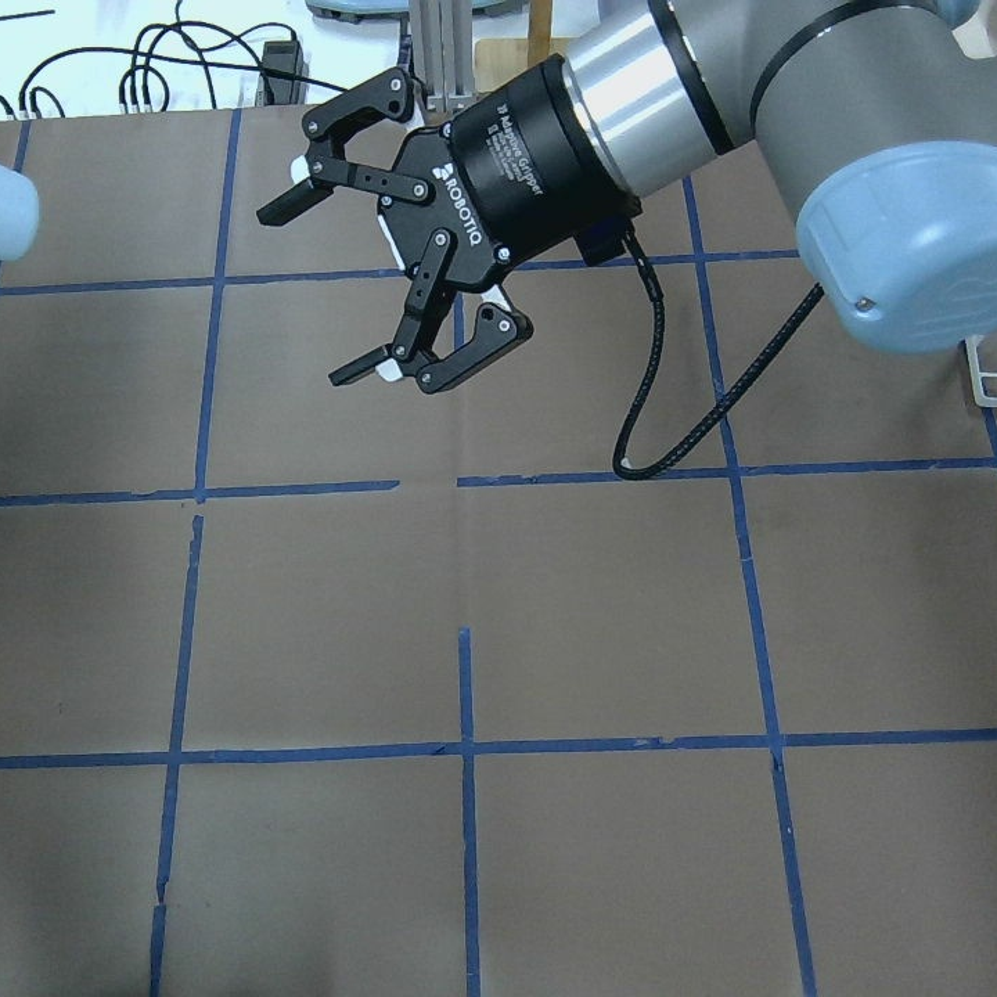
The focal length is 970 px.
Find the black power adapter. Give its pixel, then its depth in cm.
(283, 78), 118.5 cm
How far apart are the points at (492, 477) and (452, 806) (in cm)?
29.1
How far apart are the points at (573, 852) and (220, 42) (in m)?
1.053
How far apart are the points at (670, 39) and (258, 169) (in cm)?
74.2
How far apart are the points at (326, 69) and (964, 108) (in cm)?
102.6
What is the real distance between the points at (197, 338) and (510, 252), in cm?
58.3
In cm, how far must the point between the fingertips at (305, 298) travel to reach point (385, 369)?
6.2
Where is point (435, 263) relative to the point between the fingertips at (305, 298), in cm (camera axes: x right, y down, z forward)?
6.9, -0.6, -4.9
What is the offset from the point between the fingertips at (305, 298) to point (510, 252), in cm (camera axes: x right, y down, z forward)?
10.4, -0.9, -6.0
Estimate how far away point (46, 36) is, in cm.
127.5
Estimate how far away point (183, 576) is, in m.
0.861
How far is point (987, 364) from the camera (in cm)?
90.2
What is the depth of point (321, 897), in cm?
74.3
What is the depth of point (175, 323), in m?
0.979
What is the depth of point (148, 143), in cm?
108.2
